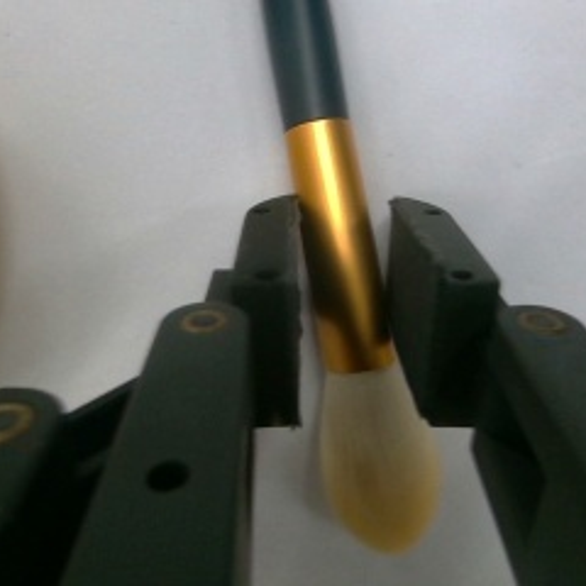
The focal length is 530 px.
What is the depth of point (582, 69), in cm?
10.8
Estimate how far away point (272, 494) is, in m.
0.112
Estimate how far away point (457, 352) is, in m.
0.079
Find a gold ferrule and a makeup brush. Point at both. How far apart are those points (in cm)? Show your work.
Gold ferrule: pixel (357, 350), depth ~ 9.7 cm
Makeup brush: pixel (379, 452), depth ~ 9.7 cm
Offset across the image ~ 1.9 cm
Depth offset = 9.7 - 9.7 = 0.0 cm
Straight-line distance = sqrt(offset across the image**2 + depth offset**2) = sqrt(1.9**2 + 0.0**2) = 1.9 cm
